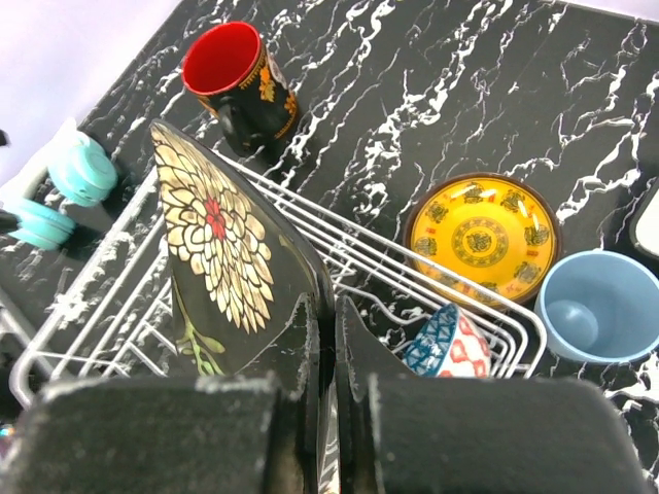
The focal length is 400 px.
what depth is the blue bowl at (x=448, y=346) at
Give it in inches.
~11.2 in
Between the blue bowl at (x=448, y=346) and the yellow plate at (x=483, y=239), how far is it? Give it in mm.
~171 mm
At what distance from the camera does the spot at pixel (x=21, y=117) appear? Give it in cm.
~62.5 cm
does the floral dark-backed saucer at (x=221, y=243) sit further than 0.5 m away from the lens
no
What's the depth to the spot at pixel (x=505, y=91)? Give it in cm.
~46.7 cm
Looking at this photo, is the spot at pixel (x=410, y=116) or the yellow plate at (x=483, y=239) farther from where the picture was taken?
the spot at pixel (x=410, y=116)
